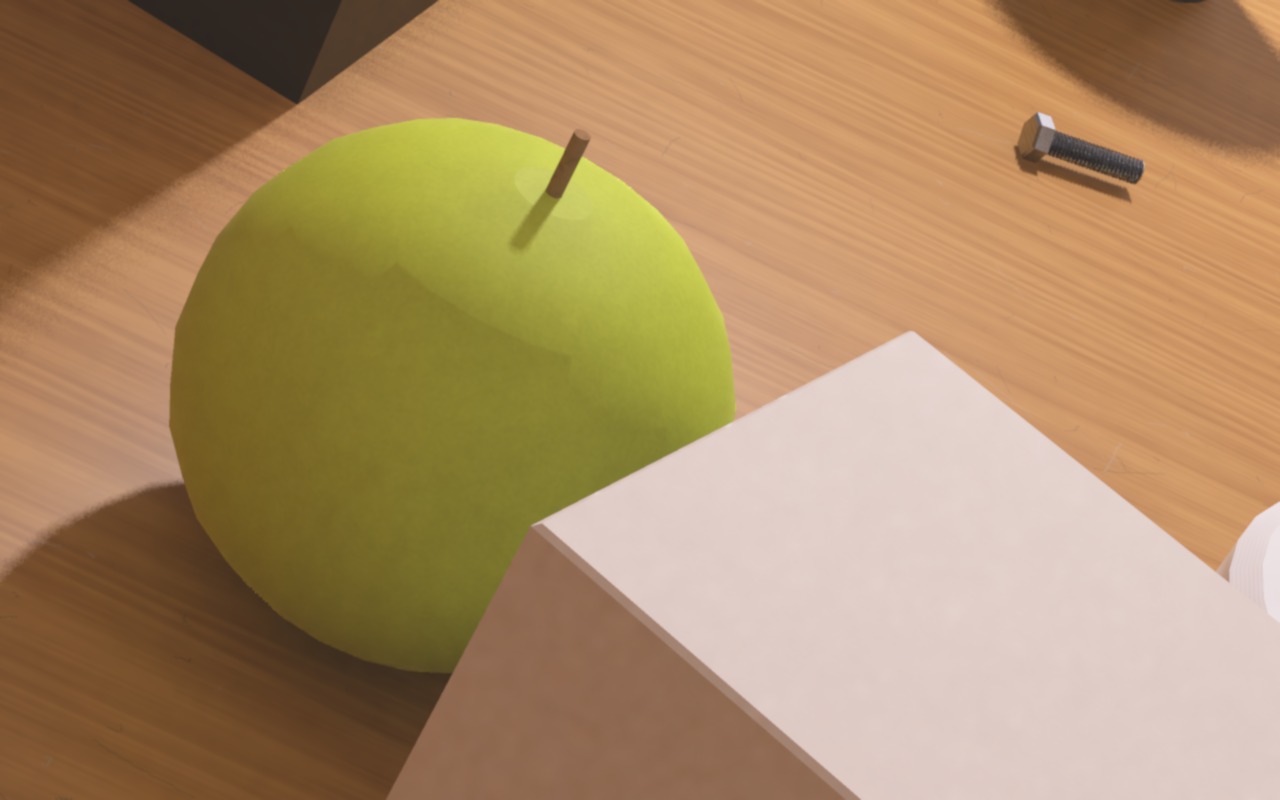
**Question:** How far from the bolt at 1075,151 is point 459,122? Use mm.
**Answer:** I get 265 mm.

**Question:** Report the depth value at point 364,43. Use mm.
**Answer:** About 572 mm from the camera.

**Question:** Point 1021,21 farther than point 459,122 by? Use mm.
**Answer:** 293 mm farther.

**Question:** Point 364,43 to point 465,424, how far? Use mm.
**Answer:** About 195 mm.

**Question:** For this image, is the bolt at 1075,151 less than 400 mm away from the camera?
**Answer:** no

**Question:** Based on this photo, what's the distance between point 688,673 and point 1021,21? Use mm.
**Answer:** roughly 414 mm

**Question:** Can you measure point 593,498 to point 472,210? Use mm.
**Answer:** Straight line: 67 mm.

